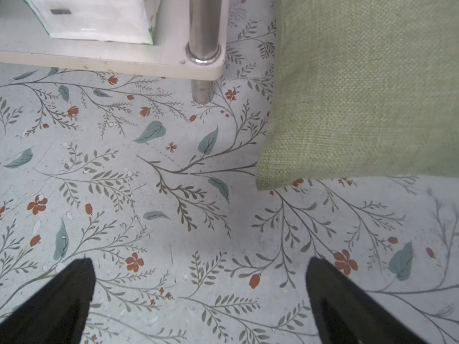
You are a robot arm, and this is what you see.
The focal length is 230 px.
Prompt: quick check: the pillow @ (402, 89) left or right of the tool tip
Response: Right!

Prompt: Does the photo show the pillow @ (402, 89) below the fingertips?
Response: No.

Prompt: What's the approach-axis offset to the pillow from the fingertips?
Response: 2.9in forward.

